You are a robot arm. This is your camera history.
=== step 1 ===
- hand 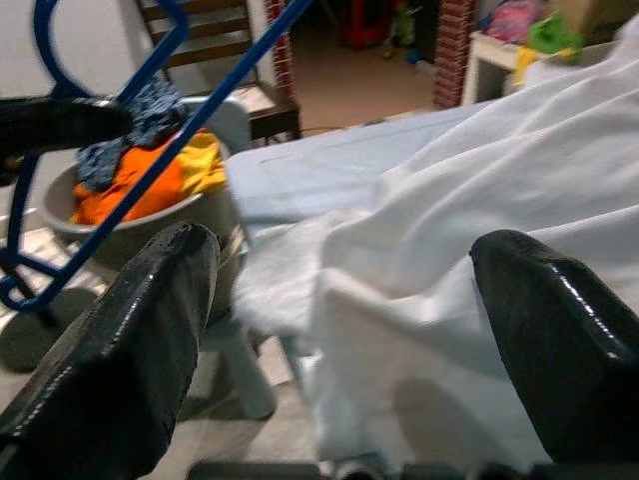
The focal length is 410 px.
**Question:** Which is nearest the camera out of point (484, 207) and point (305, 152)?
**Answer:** Point (484, 207) is closest.

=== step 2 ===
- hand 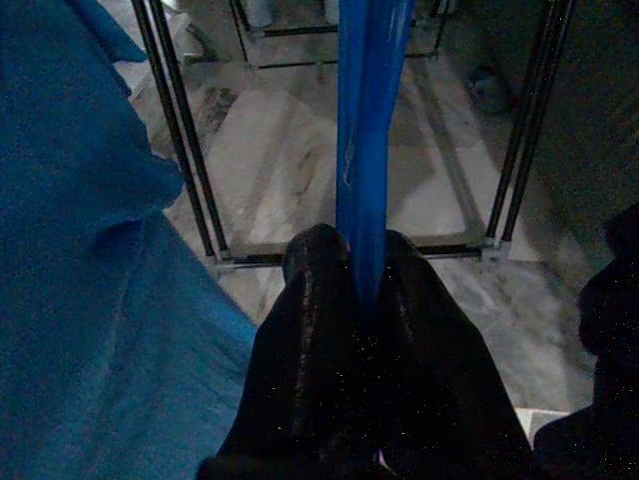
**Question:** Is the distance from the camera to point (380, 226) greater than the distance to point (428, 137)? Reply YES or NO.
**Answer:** NO.

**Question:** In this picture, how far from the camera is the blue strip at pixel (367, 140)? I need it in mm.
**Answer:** It's roughly 62mm from the lens.

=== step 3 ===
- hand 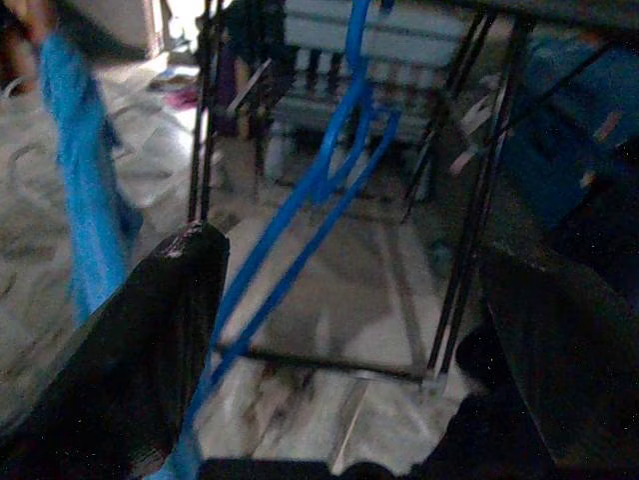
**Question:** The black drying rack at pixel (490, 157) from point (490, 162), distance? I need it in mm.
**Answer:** The distance is about 9mm.

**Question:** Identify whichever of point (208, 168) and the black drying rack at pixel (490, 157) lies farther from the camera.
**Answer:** That would be point (208, 168).

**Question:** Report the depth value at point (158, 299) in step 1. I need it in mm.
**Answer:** Maybe 68mm.

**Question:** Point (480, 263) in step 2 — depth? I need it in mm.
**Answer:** Somewhere near 848mm.

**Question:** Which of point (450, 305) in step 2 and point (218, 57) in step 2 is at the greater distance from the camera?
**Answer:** Point (218, 57) in step 2 is deeper.

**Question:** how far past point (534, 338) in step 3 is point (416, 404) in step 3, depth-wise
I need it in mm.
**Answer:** by 803mm

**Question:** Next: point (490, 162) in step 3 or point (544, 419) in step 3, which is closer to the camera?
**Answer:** Point (544, 419) in step 3 is in front.

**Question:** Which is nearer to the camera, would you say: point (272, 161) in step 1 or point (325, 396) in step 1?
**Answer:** Point (325, 396) in step 1 sits closer.

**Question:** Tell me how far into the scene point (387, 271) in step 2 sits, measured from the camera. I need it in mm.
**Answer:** The depth is 69mm.

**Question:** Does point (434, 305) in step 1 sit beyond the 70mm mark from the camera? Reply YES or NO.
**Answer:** YES.

